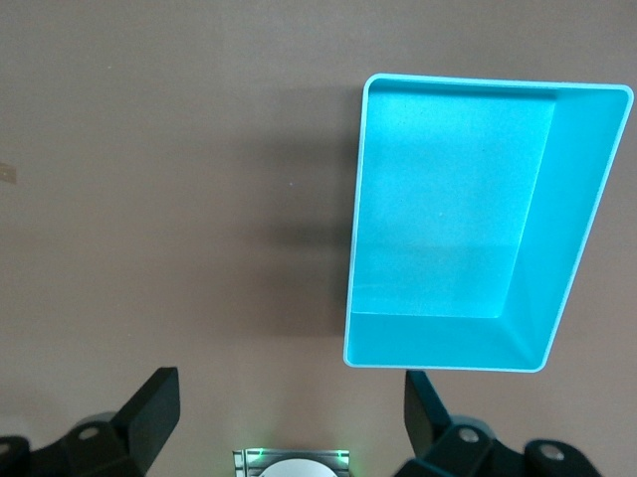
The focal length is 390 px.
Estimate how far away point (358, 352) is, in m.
0.470
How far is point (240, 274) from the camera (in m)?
0.519
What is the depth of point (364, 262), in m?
0.512
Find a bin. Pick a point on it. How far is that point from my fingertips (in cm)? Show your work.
Where the fingertips would meet: at (295, 380), depth ~ 16.4 cm
Bin: at (567, 229), depth ~ 41.2 cm
Ahead = object depth - fingertip depth = 41.2 - 16.4 = 24.8 cm
Right of the fingertips ~ 27.7 cm
Down from the fingertips ~ -7.2 cm
Straight-line distance = sqrt(ahead**2 + right**2 + down**2) = sqrt(24.8**2 + 27.7**2 + (-7.2)**2) = 37.9 cm
